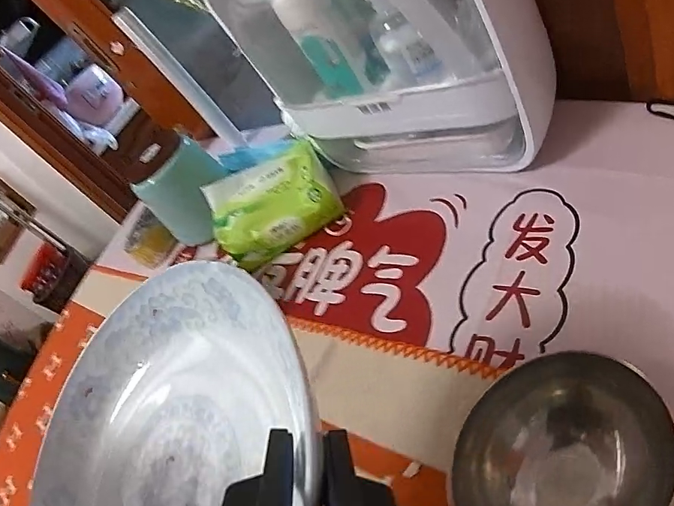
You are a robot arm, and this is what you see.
Should the small steel bowl at (x=567, y=450) be slid right or left to be centred horizontally, assuming the camera doesn't move?
=> Left
To get the green packet over to the small steel bowl at (x=567, y=450), would it have to move closer to the camera or farther from the camera?
=> Closer
Tell me whether the small steel bowl at (x=567, y=450) is left or right of the green packet in the image.
=> Right
Is the green packet more than 3 inches wide? Return a boolean.
=> True
